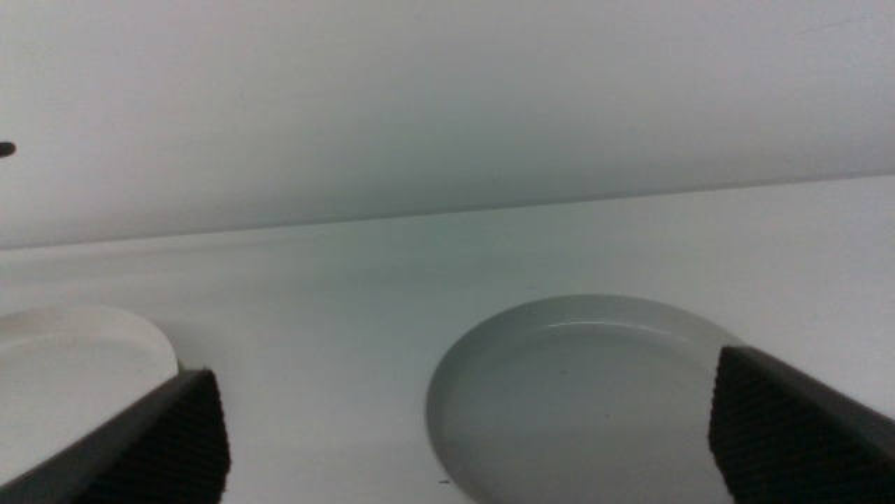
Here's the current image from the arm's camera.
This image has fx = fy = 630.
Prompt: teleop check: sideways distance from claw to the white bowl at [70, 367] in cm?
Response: left 26.3

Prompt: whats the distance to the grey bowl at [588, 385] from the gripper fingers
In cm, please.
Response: 27.2

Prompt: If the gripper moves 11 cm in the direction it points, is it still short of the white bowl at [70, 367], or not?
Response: yes

